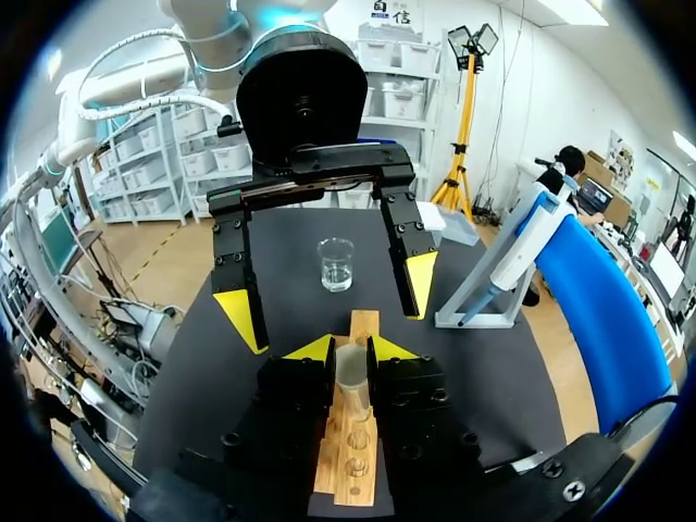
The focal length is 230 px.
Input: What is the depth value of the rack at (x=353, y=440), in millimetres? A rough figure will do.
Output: approximately 164 mm
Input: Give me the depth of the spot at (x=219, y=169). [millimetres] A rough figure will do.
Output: approximately 1770 mm
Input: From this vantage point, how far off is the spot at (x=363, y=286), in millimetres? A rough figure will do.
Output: approximately 446 mm
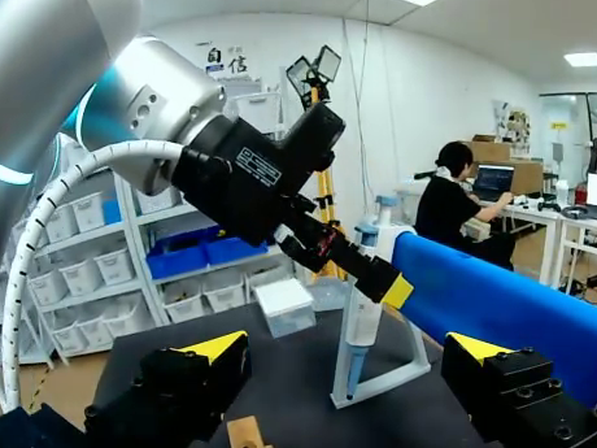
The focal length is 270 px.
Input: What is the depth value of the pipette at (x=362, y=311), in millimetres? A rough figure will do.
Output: approximately 235 mm
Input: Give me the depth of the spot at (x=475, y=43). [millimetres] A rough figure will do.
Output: approximately 2510 mm
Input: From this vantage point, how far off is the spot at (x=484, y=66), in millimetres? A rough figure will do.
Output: approximately 2885 mm
